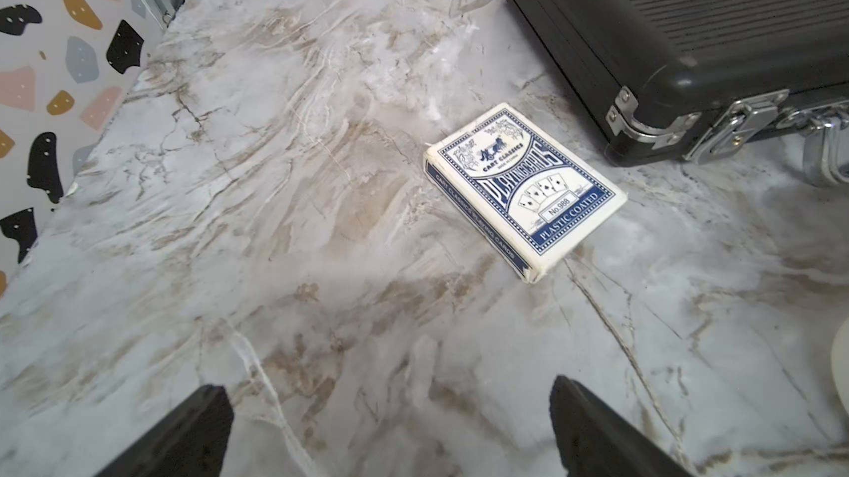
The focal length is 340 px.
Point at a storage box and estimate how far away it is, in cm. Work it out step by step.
Position in the image: (533, 198)
Edges: (470, 123), (579, 242)
Span in pixels = √((579 − 470)² + (242 − 123)²) = 161 px
True span ≈ 8.8 cm
Depth = focal length × true span ÷ span in pixels = 340 × 8.8 ÷ 161 = 18.6 cm
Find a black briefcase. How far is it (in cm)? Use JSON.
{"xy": [697, 8], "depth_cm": 17.2}
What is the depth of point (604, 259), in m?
0.177
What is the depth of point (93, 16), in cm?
33.3
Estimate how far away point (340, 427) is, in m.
0.151
